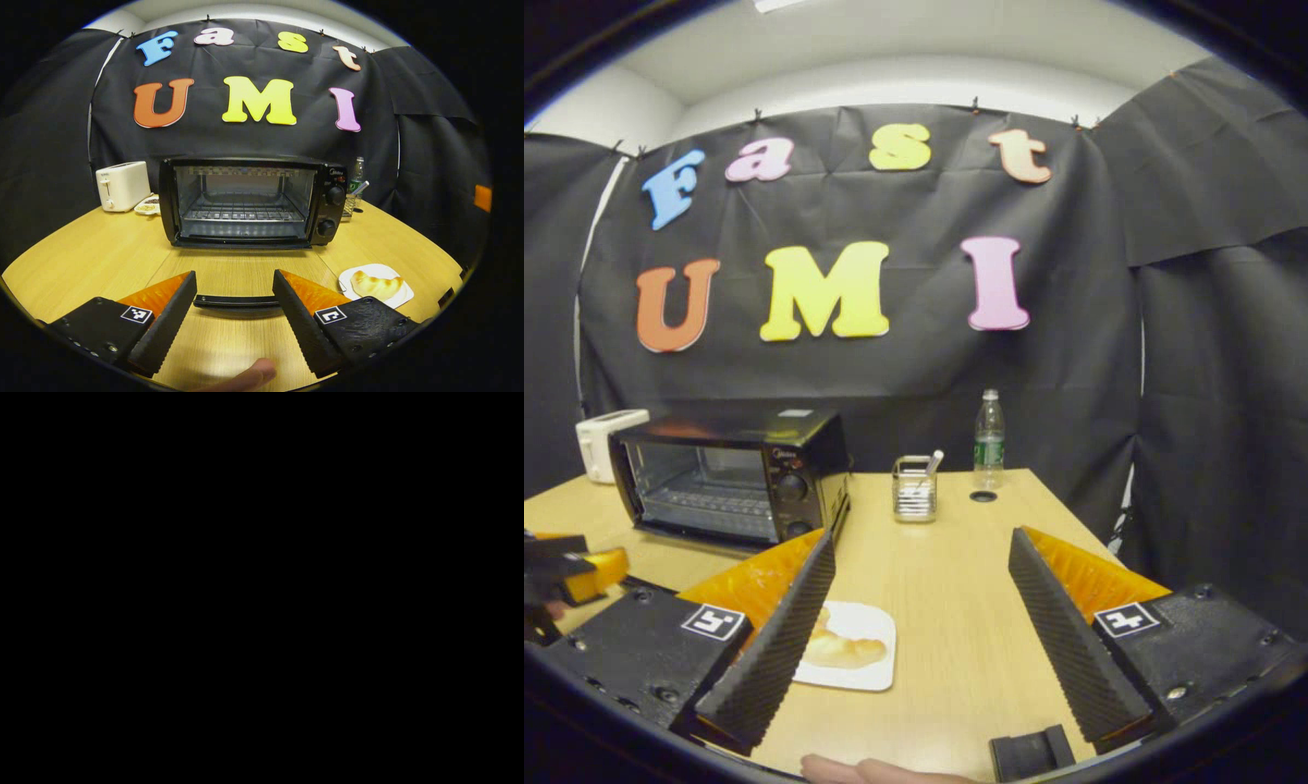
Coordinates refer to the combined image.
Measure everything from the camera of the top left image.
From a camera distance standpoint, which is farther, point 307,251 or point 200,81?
point 200,81

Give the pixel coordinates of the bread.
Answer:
(377,285)

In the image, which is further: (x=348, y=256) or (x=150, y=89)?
(x=150, y=89)

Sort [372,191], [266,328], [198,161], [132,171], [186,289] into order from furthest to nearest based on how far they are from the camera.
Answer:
[372,191] > [132,171] > [198,161] > [266,328] > [186,289]

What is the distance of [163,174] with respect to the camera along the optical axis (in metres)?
0.256

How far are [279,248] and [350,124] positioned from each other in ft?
2.702

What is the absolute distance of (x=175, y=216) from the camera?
11.67 inches

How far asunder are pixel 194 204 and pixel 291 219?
234mm

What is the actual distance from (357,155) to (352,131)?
5.97 inches

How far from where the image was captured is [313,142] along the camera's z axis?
0.771m

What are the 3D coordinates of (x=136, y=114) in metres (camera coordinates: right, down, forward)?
(-0.589, -0.468, 0.591)

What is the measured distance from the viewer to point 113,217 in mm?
394

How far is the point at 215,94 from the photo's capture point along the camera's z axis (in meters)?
0.653

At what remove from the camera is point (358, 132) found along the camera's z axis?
789 millimetres

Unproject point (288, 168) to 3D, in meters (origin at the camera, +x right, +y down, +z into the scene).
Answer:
(0.045, -0.051, 0.288)

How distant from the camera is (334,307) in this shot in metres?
0.072

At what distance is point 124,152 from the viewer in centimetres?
63.0

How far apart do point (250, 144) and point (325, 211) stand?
1.794 ft

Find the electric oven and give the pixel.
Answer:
(251, 202)
